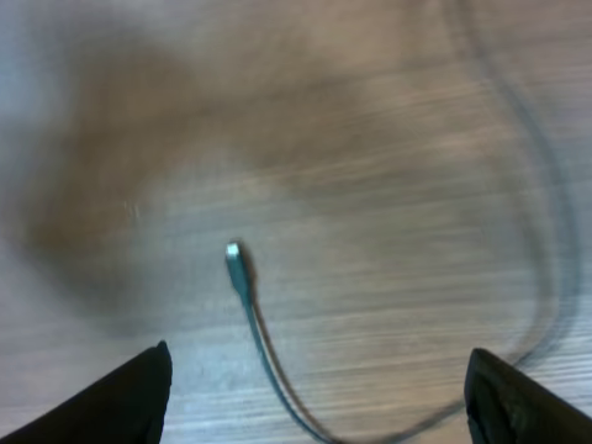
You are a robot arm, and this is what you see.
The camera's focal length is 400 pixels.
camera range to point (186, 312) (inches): 10.4
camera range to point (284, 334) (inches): 10.0
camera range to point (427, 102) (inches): 8.2
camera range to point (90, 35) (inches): 9.2
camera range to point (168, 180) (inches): 9.7
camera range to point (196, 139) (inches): 9.3
